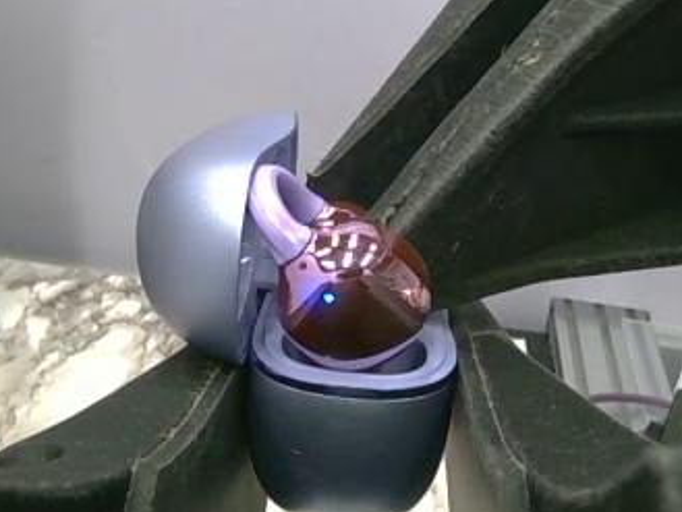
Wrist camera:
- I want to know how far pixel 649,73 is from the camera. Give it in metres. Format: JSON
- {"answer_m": 0.109}
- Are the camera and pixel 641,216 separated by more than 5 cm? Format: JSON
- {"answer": true}
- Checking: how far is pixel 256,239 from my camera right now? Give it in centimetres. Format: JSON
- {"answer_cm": 10.1}
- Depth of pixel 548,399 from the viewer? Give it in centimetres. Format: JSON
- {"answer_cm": 9.0}
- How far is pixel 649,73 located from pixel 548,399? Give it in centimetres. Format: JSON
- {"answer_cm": 4.9}
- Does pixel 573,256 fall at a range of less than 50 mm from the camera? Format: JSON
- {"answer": false}
